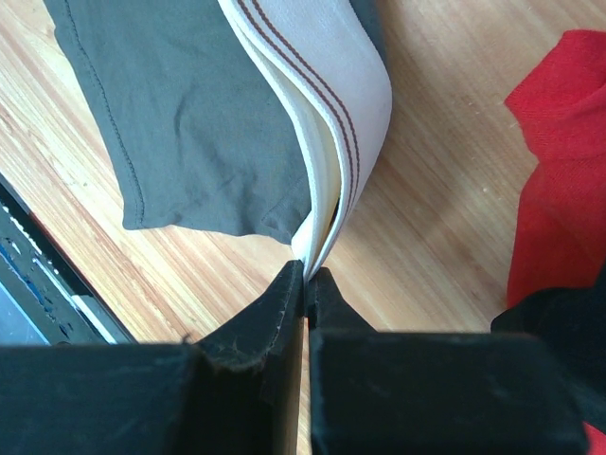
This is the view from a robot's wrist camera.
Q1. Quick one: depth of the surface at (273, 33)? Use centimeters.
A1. 10.8 centimeters

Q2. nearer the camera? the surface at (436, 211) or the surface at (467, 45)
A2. The surface at (467, 45)

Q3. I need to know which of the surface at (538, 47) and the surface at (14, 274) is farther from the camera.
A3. The surface at (14, 274)

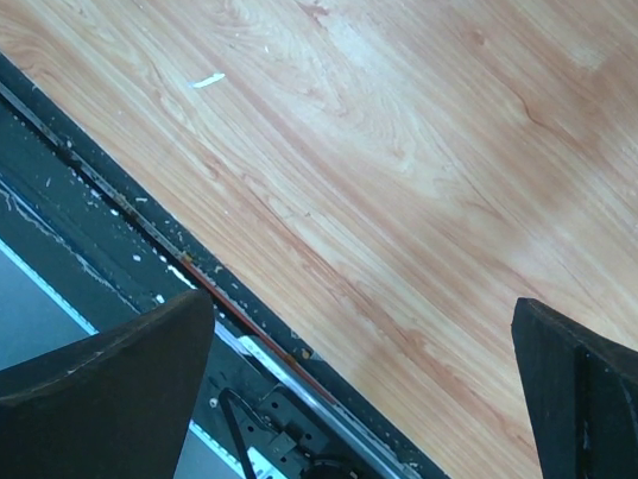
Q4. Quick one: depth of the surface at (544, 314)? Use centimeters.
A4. 11.5 centimeters

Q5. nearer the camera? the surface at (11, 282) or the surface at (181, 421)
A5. The surface at (181, 421)

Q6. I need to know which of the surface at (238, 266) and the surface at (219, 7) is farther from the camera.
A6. The surface at (238, 266)

